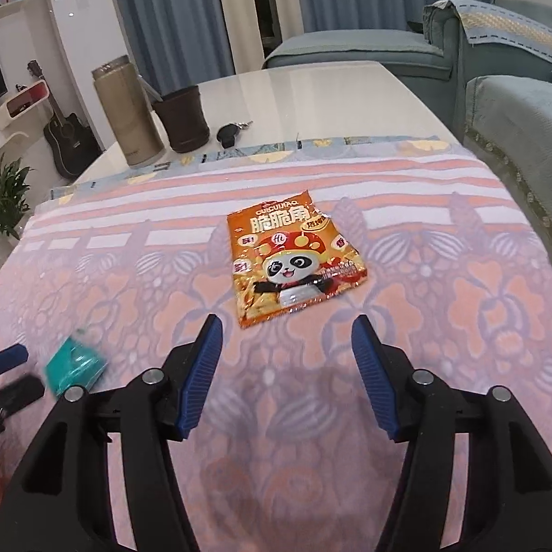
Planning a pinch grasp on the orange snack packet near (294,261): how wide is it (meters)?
0.082 meters

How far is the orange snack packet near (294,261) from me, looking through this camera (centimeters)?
19.6 centimeters

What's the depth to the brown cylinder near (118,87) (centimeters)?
30.6 centimeters

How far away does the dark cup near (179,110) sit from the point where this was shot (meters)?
0.351 meters

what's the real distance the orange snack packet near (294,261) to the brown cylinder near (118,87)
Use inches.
14.7 inches

